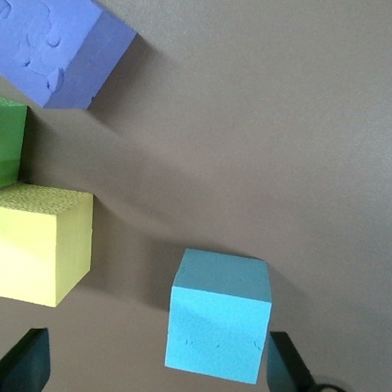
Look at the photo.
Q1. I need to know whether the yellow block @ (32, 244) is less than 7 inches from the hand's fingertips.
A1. Yes

